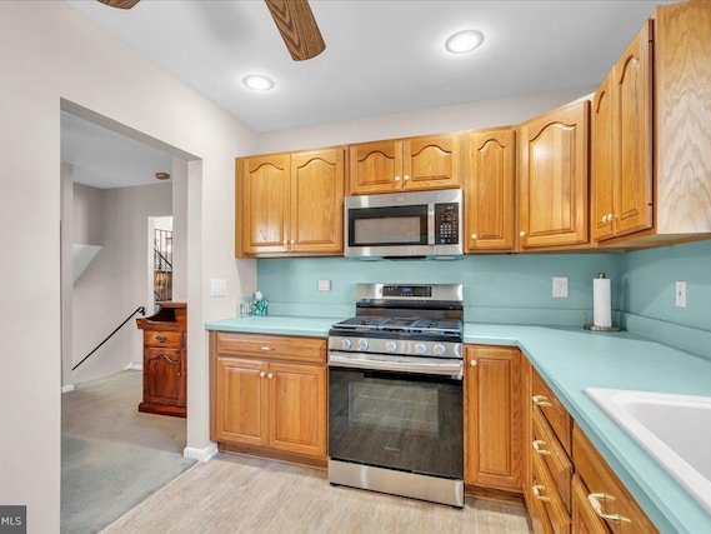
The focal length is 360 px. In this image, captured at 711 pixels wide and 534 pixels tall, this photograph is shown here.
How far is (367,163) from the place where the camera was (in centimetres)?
253

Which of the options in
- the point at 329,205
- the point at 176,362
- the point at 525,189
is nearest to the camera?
the point at 525,189

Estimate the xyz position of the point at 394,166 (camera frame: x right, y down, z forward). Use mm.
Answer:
(257, -677, 2477)

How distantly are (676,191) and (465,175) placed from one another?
47.9 inches

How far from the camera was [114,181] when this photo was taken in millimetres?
4488

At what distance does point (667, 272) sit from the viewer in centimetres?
179

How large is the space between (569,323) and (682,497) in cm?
202

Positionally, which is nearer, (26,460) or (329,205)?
(26,460)

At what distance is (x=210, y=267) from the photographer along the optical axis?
99.4 inches

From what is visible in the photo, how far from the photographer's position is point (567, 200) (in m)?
2.01

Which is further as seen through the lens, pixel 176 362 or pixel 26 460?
pixel 176 362

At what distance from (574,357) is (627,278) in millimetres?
1061

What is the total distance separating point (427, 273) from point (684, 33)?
1.75m

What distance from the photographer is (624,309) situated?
229 cm

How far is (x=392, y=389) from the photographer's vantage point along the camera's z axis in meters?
2.08

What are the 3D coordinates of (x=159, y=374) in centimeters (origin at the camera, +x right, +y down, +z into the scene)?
(-180, 98, 326)

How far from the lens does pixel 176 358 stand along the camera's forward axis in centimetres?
326

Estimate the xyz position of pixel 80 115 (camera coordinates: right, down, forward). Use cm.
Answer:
(-136, -75, 174)

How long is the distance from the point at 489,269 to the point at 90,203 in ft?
16.4

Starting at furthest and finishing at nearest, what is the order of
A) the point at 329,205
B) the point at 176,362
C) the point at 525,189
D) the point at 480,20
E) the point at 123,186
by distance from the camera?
the point at 123,186 > the point at 176,362 > the point at 329,205 > the point at 525,189 > the point at 480,20

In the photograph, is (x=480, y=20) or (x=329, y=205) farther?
(x=329, y=205)

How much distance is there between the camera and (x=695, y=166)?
1214 mm

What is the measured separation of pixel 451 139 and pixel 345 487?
7.36ft
